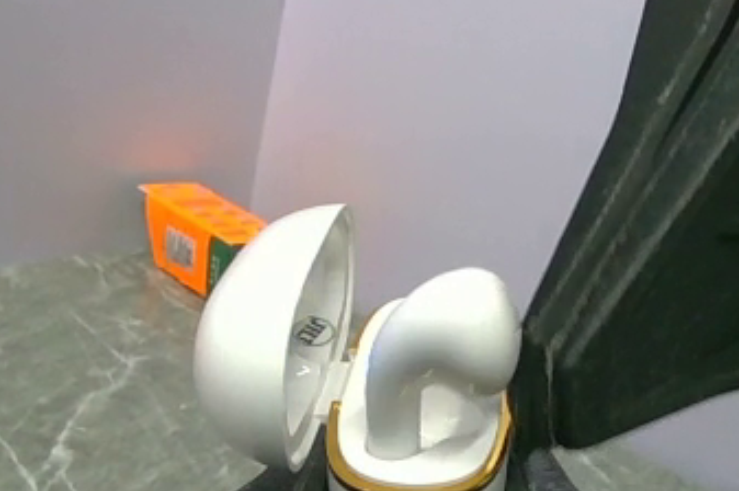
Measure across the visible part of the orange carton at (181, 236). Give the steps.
Physical span ≈ 8.7 cm
Edge pixels: (161, 265), (211, 194)
Span in the image = √((211 - 161)² + (265 - 194)²) = 87 px
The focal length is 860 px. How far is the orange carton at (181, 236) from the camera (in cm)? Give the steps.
Distance from the camera = focal length × physical span / span in the image = 860 × 8.7 / 87 = 86.0 cm
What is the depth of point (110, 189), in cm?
83.1
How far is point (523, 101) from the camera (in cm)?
78.3
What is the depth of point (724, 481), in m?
0.769
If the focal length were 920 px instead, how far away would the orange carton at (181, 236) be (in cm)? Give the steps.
Distance from the camera = focal length × physical span / span in the image = 920 × 8.7 / 87 = 92.0 cm
